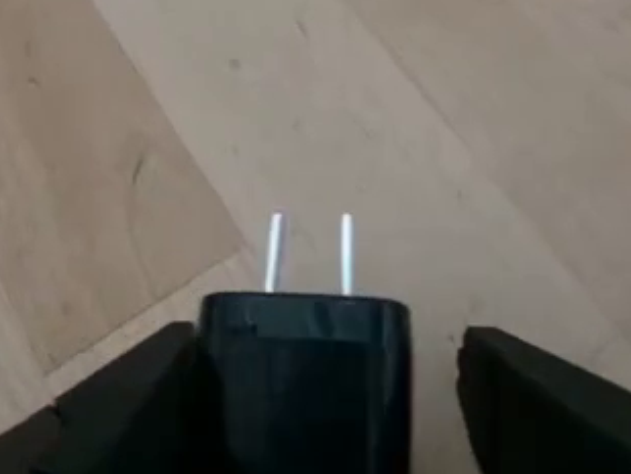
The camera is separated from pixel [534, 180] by 13.0 centimeters.
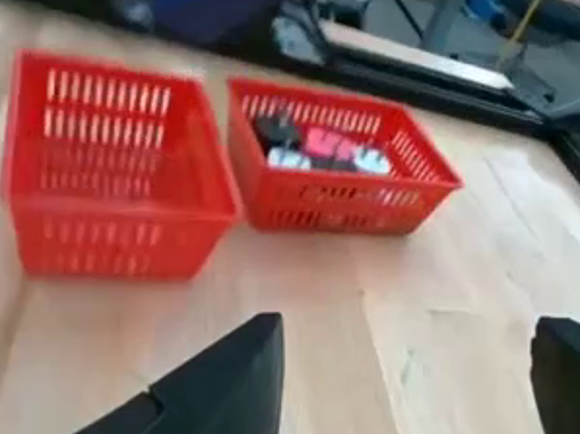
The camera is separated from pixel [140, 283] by 34.9 centimeters.
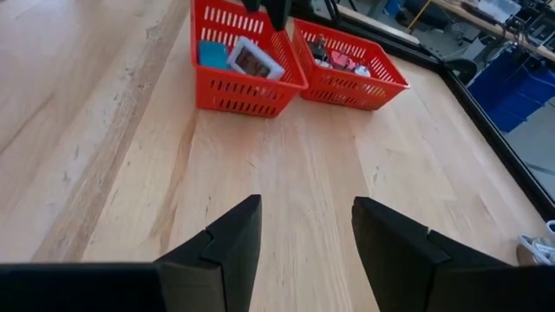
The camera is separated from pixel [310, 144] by 31.4 centimeters.
